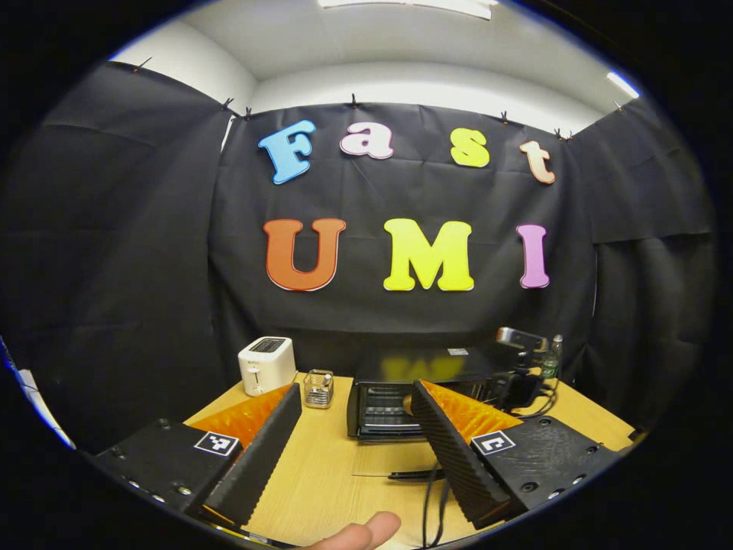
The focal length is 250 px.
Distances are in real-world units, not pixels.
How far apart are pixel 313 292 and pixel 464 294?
53.3 cm

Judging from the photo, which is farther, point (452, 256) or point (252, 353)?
point (452, 256)

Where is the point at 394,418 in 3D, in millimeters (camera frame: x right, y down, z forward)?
(65, 360, 454)

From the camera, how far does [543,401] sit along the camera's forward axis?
465 mm

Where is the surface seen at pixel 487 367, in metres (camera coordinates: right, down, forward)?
(0.257, 0.219, 0.434)

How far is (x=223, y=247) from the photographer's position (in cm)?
81.7

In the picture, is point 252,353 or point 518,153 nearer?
point 252,353

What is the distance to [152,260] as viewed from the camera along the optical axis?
0.554m

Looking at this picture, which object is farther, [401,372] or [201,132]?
[201,132]

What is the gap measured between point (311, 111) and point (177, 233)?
84.5 cm

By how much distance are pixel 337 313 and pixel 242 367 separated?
0.377 metres

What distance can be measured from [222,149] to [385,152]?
74.1cm

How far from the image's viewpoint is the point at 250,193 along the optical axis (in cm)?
85.5

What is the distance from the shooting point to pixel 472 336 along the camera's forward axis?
2.593ft

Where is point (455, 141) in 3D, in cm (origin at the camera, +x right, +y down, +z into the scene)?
(40.0, -67.5, 88.5)

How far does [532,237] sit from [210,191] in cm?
128.6

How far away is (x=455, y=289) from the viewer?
2.683 ft

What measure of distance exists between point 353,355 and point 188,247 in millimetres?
735

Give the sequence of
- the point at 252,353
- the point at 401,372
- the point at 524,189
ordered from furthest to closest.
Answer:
the point at 524,189
the point at 252,353
the point at 401,372

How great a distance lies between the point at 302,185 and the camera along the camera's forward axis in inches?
34.31

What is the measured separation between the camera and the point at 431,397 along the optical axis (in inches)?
4.51

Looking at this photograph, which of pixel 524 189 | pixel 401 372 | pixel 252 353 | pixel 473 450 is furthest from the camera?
pixel 524 189

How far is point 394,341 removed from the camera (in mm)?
795
